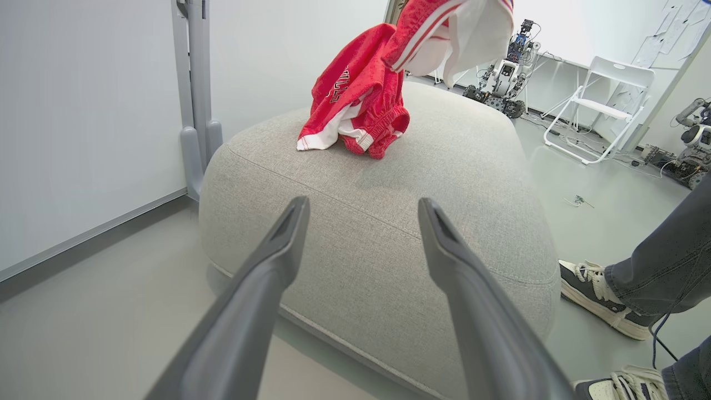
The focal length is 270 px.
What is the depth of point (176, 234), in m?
0.648
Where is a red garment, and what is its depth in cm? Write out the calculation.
Location: (359, 111)
Endpoints: (350, 150), (365, 31)
Apparent size = √((365 − 350)² + (150 − 31)²) = 120 px
Real size ≈ 16.5 cm
Depth = focal length × real size / apparent size = 270 × 16.5 / 120 = 37.1 cm
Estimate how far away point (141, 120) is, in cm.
52.0
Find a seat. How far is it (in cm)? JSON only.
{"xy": [633, 75], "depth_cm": 169.3}
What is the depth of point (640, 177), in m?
2.136
